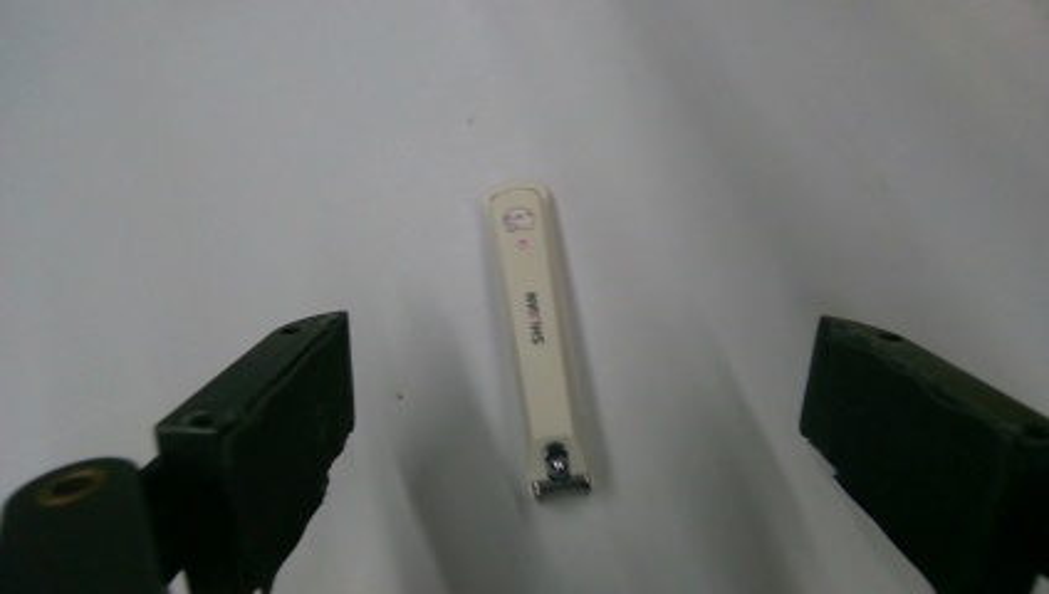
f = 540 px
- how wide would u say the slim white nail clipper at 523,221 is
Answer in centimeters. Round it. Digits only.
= 1
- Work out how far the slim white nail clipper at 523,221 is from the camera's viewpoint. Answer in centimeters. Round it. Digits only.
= 12
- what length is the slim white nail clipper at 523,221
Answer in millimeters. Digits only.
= 69
